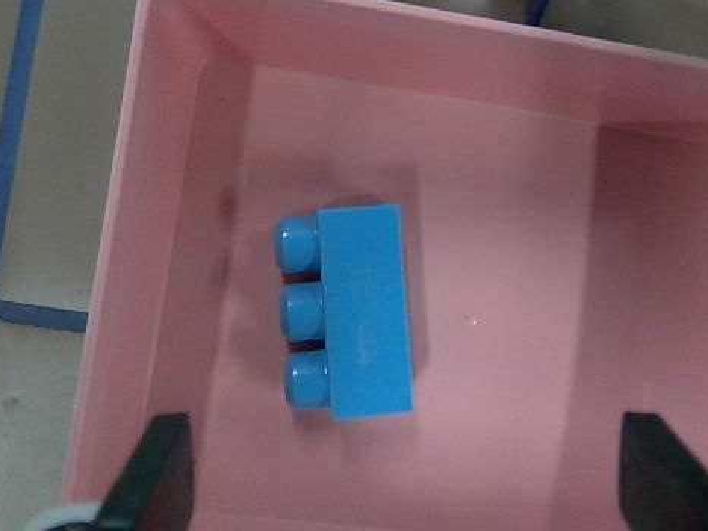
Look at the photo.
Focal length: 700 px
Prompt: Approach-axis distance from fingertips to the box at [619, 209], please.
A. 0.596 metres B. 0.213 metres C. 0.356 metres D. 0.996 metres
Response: B

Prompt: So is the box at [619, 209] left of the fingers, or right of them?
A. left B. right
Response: B

